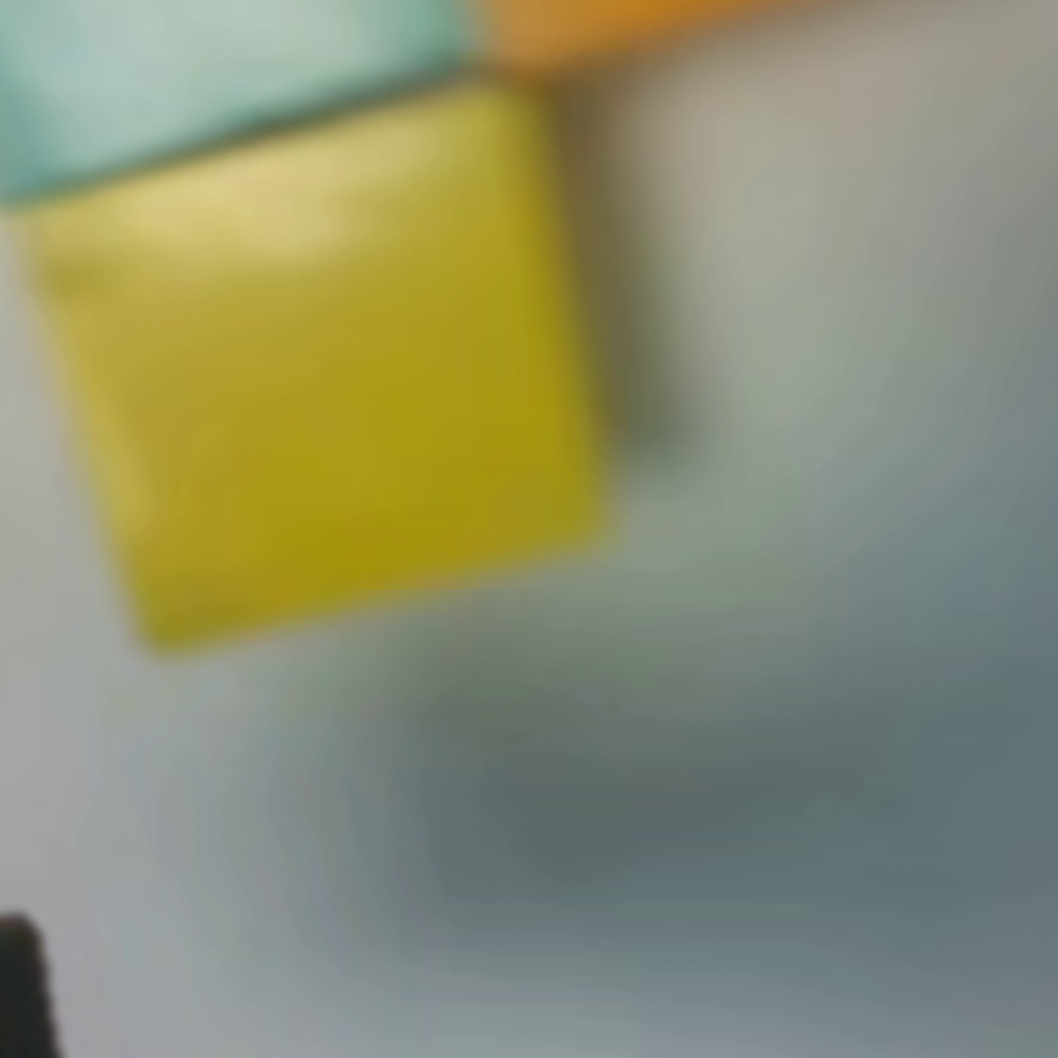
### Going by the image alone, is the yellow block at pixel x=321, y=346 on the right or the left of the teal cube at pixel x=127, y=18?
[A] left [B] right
[B] right

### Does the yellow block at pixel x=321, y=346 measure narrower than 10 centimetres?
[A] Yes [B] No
[A] Yes

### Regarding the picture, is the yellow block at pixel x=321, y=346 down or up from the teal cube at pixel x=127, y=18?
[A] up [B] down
[B] down

